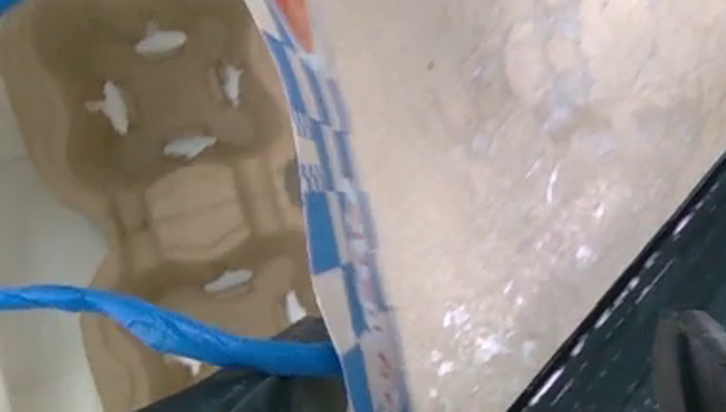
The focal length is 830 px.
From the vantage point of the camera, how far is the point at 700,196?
0.43 m

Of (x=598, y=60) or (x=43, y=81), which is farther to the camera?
(x=598, y=60)

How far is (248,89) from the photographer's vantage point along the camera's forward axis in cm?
39.7

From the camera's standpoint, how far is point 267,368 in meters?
0.12

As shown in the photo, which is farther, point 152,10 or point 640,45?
point 640,45

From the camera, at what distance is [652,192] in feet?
1.41

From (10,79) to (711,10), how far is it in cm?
34.6

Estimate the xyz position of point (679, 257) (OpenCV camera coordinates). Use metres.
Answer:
(0.172, 0.029, 0.428)

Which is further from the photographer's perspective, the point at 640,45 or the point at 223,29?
the point at 640,45

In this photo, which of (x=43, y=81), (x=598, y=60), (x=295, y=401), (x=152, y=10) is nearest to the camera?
(x=295, y=401)

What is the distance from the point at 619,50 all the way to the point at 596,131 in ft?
0.15

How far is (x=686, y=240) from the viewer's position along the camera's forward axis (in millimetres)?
429

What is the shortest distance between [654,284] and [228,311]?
21.6cm

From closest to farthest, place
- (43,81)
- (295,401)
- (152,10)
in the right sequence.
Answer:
(295,401) < (43,81) < (152,10)

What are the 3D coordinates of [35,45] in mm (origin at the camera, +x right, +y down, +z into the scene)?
(-123, -63, 352)

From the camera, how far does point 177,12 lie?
38.8 cm

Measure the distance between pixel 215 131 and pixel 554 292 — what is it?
0.18 meters

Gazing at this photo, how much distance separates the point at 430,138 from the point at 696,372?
0.30 meters

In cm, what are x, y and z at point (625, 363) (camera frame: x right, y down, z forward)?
(13.8, 8.4, 42.0)

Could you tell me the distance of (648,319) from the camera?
42.4 cm

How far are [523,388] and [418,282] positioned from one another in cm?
7.8

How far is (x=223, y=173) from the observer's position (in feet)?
1.19

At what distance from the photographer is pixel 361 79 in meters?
0.41
